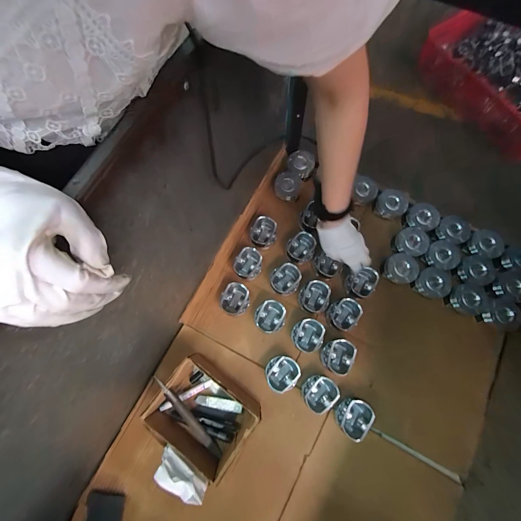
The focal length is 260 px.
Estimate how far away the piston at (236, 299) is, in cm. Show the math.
Edge pixels: (234, 282), (234, 315)
Physical size ≈ 8.4 cm
Size in pixels = 315 - 282 = 33 px
Depth = focal length · physical size / size in pixels = 260 · 8.4 / 33 = 66.2 cm
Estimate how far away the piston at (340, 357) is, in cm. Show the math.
Edge pixels: (319, 352), (357, 352)
Physical size ≈ 8.7 cm
Size in pixels = 357 - 319 = 38 px
Depth = focal length · physical size / size in pixels = 260 · 8.7 / 38 = 59.5 cm
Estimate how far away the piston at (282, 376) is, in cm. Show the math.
Edge pixels: (282, 355), (282, 393)
Physical size ≈ 8.8 cm
Size in pixels = 393 - 355 = 38 px
Depth = focal length · physical size / size in pixels = 260 · 8.8 / 38 = 60.2 cm
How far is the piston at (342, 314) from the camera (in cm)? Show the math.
Edge pixels: (332, 325), (356, 301)
Physical size ≈ 8.4 cm
Size in pixels = √((356 - 332)² + (325 - 301)²) = 34 px
Depth = focal length · physical size / size in pixels = 260 · 8.4 / 34 = 64.2 cm
